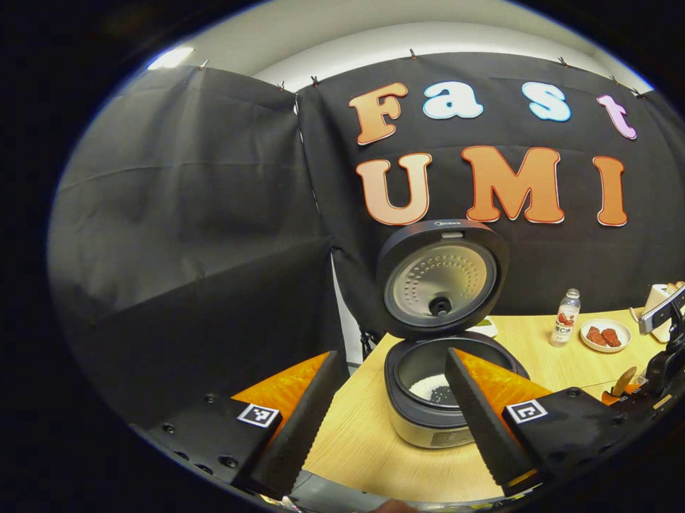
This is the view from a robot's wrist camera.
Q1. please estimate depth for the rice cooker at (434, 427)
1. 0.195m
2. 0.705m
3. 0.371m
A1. 1

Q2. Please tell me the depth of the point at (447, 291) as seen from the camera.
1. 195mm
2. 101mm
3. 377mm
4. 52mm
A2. 3

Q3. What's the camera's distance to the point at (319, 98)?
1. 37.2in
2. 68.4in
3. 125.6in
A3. 1

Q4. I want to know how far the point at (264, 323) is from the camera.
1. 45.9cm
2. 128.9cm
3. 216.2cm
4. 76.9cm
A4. 4

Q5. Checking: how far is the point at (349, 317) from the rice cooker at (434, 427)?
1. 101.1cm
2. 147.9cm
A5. 1

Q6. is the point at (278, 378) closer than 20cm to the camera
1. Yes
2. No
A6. 1

